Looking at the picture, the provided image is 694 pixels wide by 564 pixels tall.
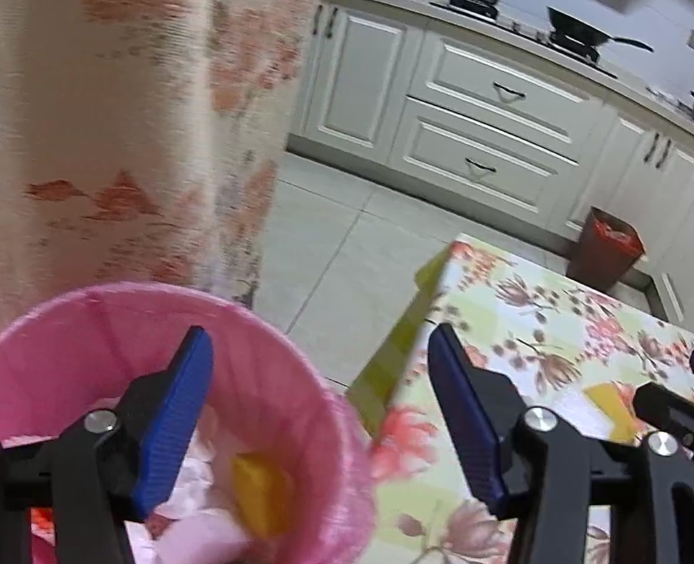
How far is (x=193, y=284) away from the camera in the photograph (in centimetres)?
39.1

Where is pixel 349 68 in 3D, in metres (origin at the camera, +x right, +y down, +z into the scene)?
(0.016, -0.824, 1.578)

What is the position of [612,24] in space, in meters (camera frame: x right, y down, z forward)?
(1.277, -1.145, 1.534)

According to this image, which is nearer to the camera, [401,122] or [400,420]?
[400,420]

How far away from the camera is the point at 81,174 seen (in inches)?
9.58

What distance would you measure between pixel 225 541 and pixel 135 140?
0.290 metres

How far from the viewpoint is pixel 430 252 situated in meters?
1.596

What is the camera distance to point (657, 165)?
139.7cm

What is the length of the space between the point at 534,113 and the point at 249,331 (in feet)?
5.073

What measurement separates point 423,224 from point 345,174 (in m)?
0.419

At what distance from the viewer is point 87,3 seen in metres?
0.174

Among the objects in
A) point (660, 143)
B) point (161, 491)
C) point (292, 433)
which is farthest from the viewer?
point (660, 143)

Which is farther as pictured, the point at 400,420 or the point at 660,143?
the point at 660,143

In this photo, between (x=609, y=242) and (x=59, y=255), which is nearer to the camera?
(x=59, y=255)

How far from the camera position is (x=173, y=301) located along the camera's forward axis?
0.292 metres

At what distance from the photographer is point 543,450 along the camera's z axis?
0.247 ft

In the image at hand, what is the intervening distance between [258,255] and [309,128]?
4.224ft

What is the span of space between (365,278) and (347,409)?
1.165 metres

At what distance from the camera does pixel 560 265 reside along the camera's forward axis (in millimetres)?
1746

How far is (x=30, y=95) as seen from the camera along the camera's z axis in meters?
0.185

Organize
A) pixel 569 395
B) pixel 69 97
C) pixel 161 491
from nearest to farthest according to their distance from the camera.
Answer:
1. pixel 161 491
2. pixel 69 97
3. pixel 569 395

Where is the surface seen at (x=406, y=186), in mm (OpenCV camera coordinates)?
(254, -400, 1827)

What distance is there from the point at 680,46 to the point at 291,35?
2.135 metres
